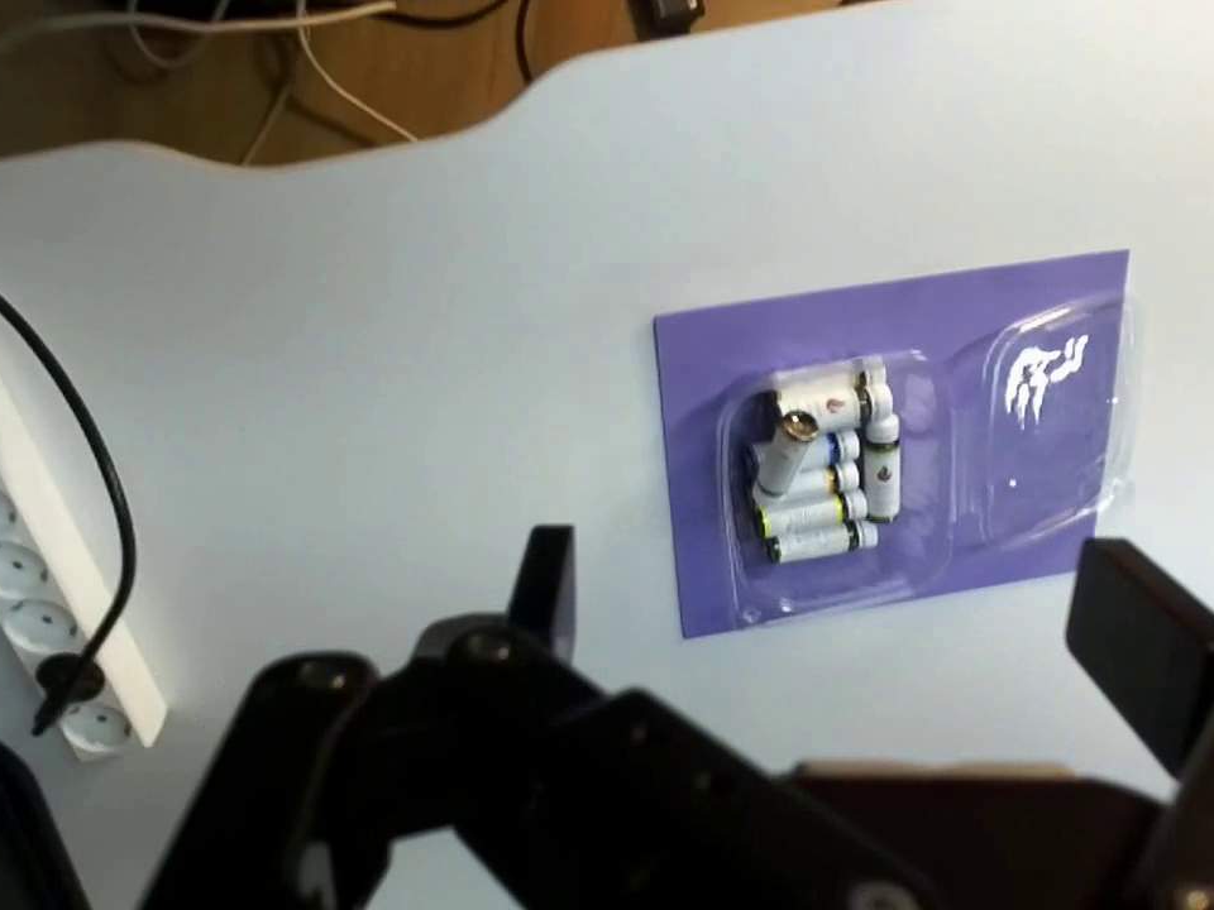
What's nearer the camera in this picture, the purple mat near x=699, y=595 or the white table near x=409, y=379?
the white table
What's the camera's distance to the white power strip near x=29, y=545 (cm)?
That's 55.5 cm.
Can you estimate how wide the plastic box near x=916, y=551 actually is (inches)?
13.1 in
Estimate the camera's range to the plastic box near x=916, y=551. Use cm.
69.7 cm.
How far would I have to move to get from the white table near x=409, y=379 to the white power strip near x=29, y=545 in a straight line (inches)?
Straight line: 9.6 in.
